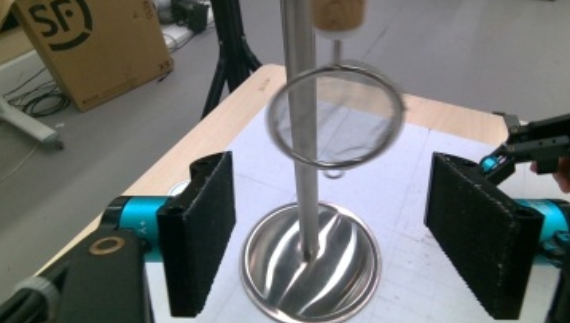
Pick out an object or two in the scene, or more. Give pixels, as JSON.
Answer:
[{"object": "strainer", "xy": [335, 116]}]

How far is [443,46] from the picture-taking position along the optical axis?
1.959 meters

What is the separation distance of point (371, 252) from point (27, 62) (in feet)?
7.746

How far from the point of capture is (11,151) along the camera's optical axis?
147.1 centimetres

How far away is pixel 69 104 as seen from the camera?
1709 millimetres

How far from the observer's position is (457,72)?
1.765 metres

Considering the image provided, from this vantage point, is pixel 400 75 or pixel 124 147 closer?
pixel 124 147

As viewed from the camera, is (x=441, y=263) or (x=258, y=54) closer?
(x=441, y=263)

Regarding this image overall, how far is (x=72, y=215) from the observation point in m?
1.217

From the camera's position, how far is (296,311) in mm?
323

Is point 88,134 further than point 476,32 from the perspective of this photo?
No

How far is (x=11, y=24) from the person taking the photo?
6.500ft

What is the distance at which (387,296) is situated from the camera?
1.089ft

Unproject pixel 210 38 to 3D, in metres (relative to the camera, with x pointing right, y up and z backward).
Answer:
(-0.456, 0.758, -2.150)

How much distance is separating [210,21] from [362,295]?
7.377 feet

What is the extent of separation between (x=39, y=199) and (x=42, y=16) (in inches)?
27.91

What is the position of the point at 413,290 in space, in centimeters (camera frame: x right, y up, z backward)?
(12.6, -12.7, -33.4)

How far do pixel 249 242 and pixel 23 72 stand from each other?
216.9 cm
